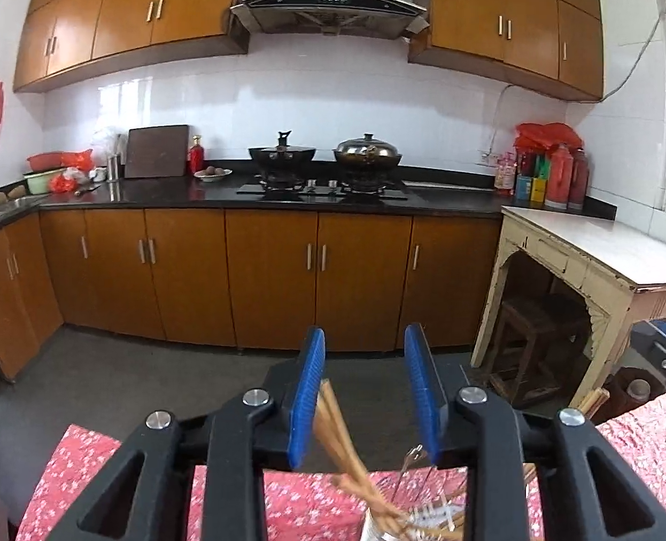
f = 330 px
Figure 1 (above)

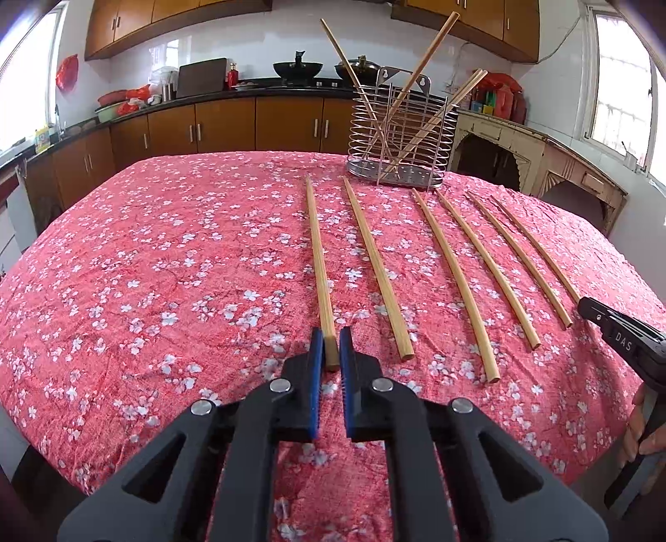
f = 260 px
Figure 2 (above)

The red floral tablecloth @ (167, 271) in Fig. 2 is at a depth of 0.5ft.
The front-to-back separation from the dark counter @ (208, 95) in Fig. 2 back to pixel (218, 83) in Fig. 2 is 0.8ft.
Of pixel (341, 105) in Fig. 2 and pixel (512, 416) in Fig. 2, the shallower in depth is pixel (512, 416) in Fig. 2.
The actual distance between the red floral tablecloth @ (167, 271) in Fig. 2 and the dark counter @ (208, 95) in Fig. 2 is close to 5.0ft.
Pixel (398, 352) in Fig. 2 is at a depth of 0.4ft.
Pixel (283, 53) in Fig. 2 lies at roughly 4.3ft from the camera.
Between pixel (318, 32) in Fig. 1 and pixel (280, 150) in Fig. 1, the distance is 2.4ft.
